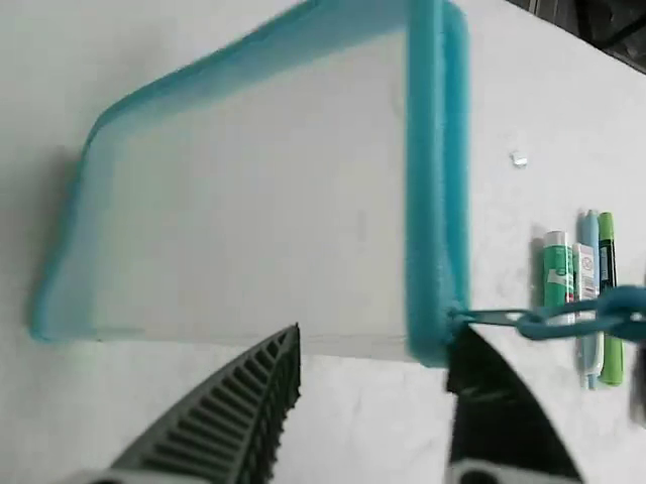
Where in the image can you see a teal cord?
(565, 321)

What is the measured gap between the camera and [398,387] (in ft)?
0.907

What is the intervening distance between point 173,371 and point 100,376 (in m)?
0.036

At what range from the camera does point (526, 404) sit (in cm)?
8.8

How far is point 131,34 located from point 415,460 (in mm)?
295

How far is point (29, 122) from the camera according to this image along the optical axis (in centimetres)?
24.0

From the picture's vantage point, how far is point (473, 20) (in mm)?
321

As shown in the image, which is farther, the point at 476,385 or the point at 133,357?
the point at 133,357

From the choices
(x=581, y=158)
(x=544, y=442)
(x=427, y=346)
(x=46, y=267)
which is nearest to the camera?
(x=544, y=442)

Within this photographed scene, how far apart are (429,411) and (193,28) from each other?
26.8cm

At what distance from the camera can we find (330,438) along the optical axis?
26.4 cm

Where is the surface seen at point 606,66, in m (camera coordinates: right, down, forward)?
(0.221, -0.128, 0.345)

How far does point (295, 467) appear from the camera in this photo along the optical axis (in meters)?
0.259

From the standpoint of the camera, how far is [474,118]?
31.2 centimetres

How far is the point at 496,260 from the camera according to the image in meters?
0.306

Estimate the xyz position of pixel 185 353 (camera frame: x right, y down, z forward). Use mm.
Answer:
(-69, 64, 252)

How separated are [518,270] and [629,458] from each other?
6.03 inches
